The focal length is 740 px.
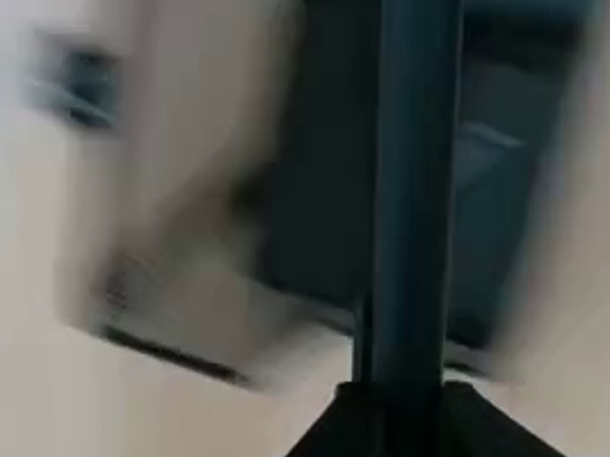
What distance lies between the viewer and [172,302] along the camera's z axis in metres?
0.30

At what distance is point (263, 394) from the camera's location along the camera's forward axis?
290 millimetres

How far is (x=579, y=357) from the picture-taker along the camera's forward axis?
0.805 ft

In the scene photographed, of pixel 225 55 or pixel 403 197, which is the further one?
pixel 225 55

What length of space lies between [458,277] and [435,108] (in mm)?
177

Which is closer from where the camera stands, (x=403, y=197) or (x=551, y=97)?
(x=403, y=197)

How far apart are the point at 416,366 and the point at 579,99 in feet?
0.58

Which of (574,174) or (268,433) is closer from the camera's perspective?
(574,174)

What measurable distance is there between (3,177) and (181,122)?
0.09 metres

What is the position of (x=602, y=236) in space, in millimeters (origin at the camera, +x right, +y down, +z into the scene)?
(97, 3, 240)

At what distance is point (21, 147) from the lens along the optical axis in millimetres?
325

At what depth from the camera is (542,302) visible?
248 millimetres

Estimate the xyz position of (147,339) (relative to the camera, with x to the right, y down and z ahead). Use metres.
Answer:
(-0.066, 0.047, 0.309)

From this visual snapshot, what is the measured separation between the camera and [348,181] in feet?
0.89

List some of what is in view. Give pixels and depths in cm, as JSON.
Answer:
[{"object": "black pen", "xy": [412, 142], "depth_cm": 8.6}]

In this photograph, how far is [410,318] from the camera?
0.09 m

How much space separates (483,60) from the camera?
0.813 feet

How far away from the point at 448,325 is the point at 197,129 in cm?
12.2
